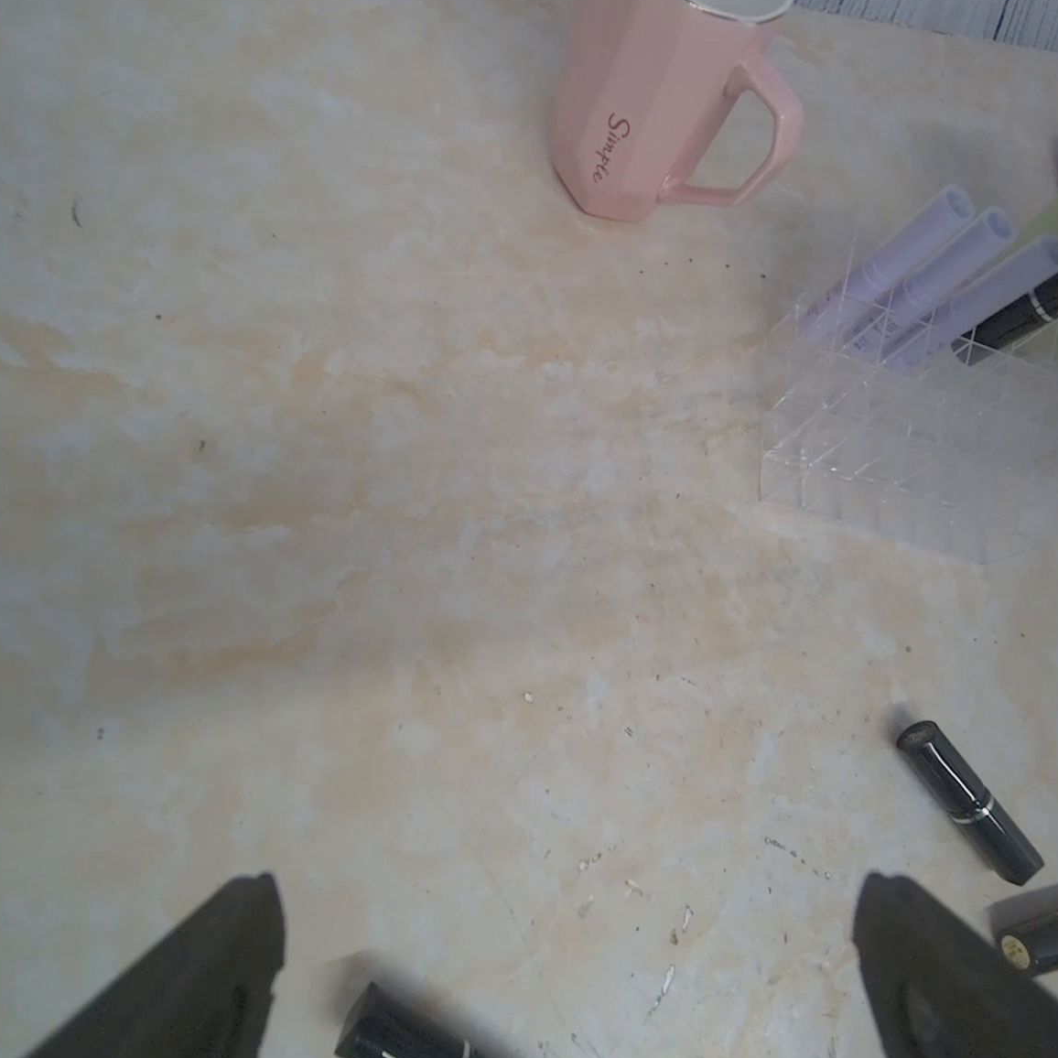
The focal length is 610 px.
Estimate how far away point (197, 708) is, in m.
0.21
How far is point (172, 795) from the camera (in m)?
0.20
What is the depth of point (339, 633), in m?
0.23
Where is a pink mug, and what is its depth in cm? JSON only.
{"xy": [672, 35], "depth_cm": 23.3}
